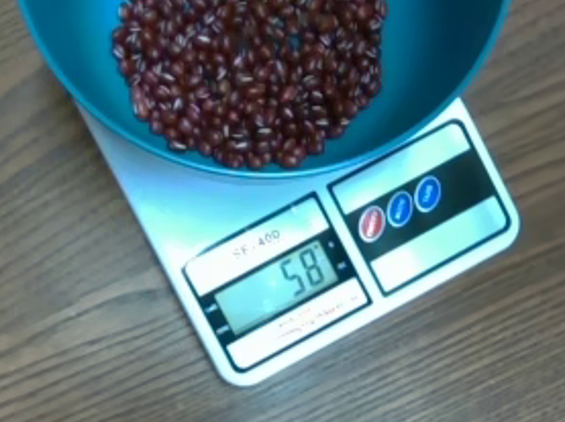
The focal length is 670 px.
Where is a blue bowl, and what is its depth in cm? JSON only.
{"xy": [58, 23], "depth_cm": 23.8}
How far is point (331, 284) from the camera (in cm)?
29.2
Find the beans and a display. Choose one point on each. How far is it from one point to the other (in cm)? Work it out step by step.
Beans: pixel (251, 49), depth ≈ 27.3 cm
Display: pixel (286, 270), depth ≈ 29.1 cm
Difference across the image ≈ 9.1 cm
Depth difference = 29.1 − 27.3 = 1.8 cm
Total distance = √(difference across the image² + depth difference²) = √(9.1² + 1.8²) = 9.3 cm
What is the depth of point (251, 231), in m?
0.29
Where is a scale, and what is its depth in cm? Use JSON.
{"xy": [172, 215], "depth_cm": 29.0}
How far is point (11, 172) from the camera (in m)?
0.31
